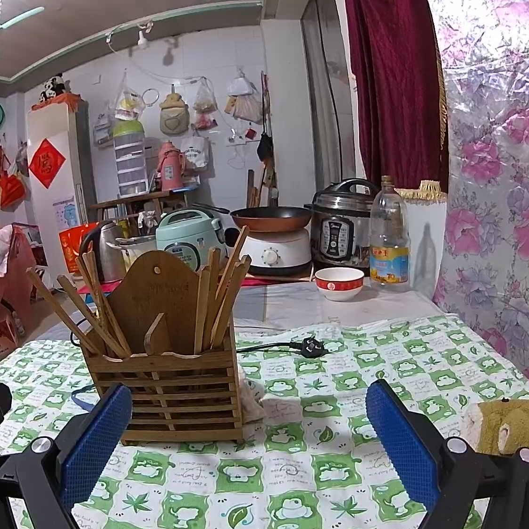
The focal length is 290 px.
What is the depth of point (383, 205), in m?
0.657
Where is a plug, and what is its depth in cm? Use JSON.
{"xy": [310, 348], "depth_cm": 43.4}
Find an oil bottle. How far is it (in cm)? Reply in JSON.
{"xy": [389, 241], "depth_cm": 66.1}
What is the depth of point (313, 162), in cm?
202.5
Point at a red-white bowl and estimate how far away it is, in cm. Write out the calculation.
Position in the image: (340, 282)
Edges: (315, 284), (363, 284)
Apparent size = 363 - 315 = 48 px
Real size ≈ 11.3 cm
Distance = focal length · real size / apparent size = 290 · 11.3 / 48 = 68.3 cm
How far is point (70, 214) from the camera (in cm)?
203.9
